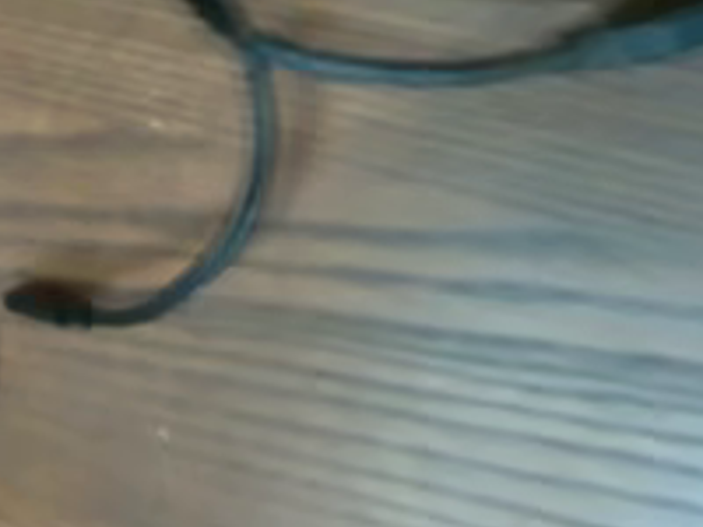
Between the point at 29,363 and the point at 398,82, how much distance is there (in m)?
0.14

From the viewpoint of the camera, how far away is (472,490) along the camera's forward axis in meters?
0.26

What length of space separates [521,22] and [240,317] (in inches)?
3.78

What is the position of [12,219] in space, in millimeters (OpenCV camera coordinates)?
(-87, -11, 284)

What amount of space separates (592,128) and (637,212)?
0.02 metres

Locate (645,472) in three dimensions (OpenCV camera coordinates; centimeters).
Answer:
(5.8, 4.2, 24.0)

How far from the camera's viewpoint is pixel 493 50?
0.22 m

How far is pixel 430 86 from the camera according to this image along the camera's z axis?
22.5cm

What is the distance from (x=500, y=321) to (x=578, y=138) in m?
0.04

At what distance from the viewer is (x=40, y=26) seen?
0.843 ft

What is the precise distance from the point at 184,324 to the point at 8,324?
57 mm

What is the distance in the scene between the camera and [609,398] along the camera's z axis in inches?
9.34

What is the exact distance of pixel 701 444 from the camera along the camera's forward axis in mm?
233

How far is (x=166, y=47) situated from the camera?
24.6cm

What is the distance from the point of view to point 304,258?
0.25 metres

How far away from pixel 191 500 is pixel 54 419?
0.04 m

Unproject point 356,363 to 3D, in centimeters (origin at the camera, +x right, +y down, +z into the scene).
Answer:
(0.0, 2.2, 25.9)

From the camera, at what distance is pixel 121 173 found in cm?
26.4
